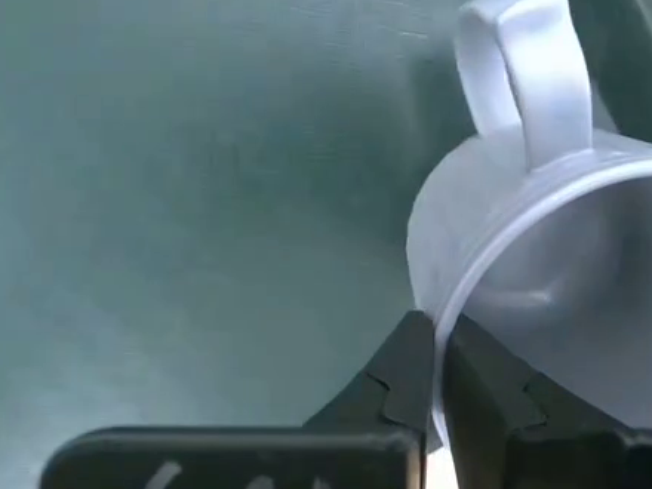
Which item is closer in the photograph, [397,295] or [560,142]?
[560,142]

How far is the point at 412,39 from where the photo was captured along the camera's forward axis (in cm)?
16.5

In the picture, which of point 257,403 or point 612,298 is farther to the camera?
point 257,403

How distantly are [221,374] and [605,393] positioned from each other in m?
0.14

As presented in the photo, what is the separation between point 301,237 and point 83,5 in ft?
0.35

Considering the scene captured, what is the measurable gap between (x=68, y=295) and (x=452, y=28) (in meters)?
0.17

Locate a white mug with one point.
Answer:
[608,273]

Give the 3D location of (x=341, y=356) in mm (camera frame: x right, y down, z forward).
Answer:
(7, 46, 199)

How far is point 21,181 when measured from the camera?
18.8 cm

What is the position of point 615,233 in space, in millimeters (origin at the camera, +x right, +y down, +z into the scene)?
(88, -3, 136)

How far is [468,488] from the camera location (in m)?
0.08

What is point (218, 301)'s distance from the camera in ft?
0.64

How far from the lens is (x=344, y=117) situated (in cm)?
17.4

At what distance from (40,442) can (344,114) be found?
18.6 centimetres

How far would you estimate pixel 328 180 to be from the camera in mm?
180

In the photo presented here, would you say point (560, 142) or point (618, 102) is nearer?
point (560, 142)

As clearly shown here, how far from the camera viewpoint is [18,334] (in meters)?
0.20

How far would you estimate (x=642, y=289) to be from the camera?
13.2 centimetres
